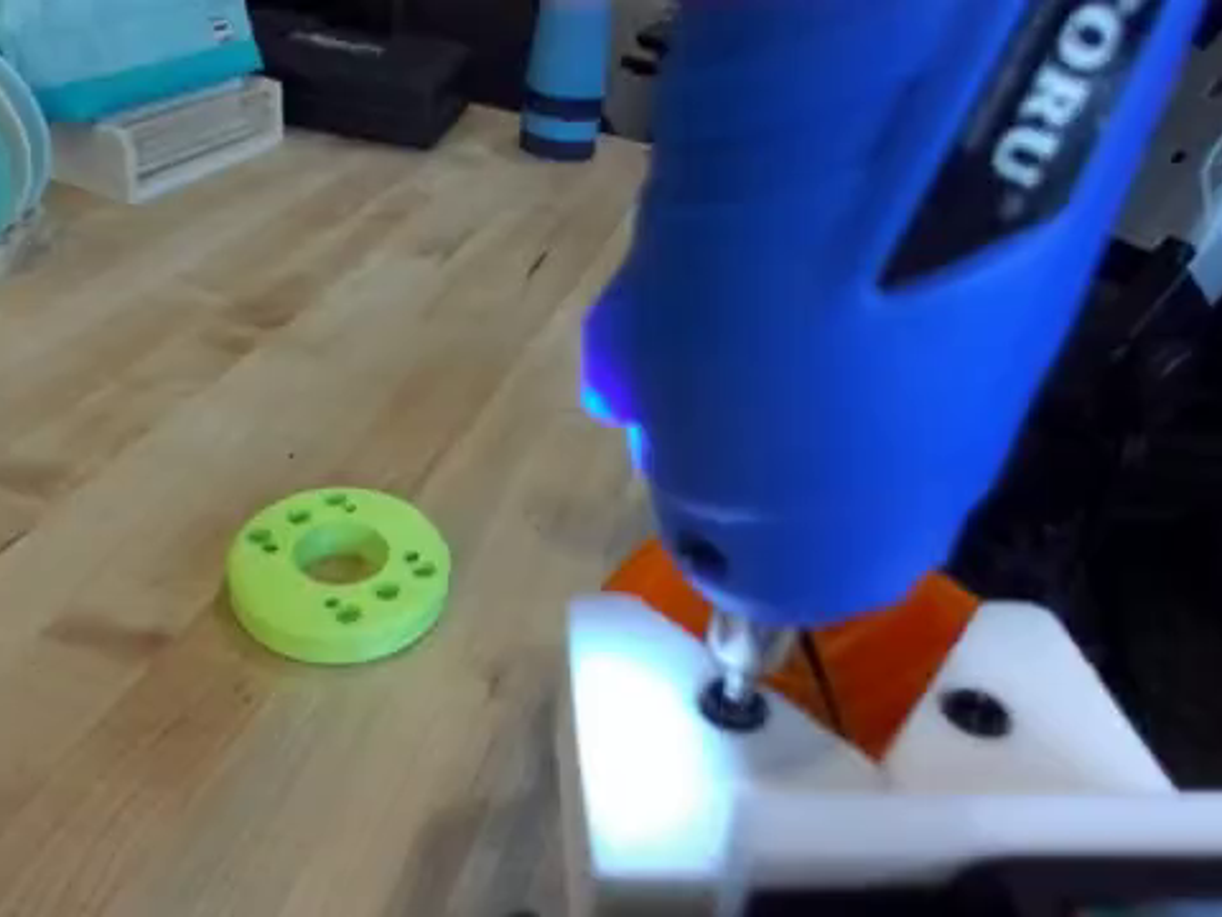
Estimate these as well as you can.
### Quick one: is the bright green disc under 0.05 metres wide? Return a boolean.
false

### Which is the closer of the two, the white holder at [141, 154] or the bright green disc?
bright green disc

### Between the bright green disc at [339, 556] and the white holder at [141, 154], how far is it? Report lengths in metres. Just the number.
0.42

